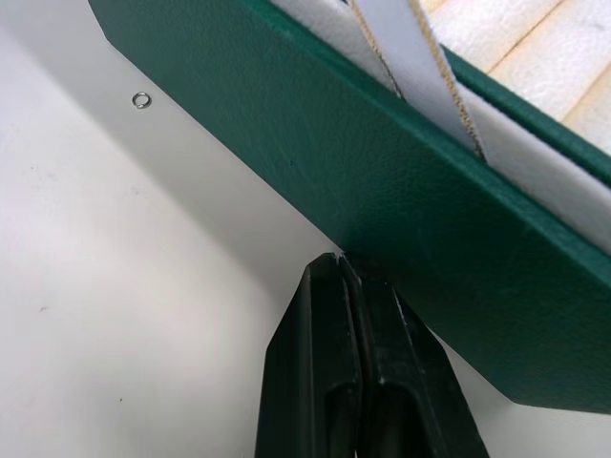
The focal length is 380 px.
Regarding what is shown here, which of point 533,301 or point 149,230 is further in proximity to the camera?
point 149,230

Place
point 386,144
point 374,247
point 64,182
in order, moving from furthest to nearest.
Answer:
point 64,182 > point 374,247 > point 386,144

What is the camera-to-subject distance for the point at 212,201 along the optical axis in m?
0.104

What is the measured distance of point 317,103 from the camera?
0.208 feet

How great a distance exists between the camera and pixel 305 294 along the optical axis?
0.228 feet

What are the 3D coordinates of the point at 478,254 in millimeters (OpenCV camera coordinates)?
(29, 4, 61)

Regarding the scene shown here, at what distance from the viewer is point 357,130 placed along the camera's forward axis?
6.1 cm

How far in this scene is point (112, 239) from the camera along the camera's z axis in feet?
0.321

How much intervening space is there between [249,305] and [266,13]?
0.065m

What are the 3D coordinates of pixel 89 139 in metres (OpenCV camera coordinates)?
(-0.063, -0.026, 0.108)

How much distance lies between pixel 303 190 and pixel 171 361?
0.168 feet

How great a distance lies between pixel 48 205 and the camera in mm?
100

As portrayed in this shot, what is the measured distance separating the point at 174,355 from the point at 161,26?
0.077 meters

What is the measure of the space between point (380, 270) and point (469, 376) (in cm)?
4.5

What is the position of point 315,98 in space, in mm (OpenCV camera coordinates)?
(2, -22, 63)

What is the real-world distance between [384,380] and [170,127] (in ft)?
0.304

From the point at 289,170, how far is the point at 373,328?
41 mm

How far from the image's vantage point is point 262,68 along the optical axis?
6.7 cm

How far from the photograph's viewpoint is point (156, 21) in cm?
8.5

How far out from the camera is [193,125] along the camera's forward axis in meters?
0.112

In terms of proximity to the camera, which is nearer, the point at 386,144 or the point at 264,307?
the point at 386,144

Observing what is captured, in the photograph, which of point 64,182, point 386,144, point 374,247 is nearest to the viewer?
point 386,144
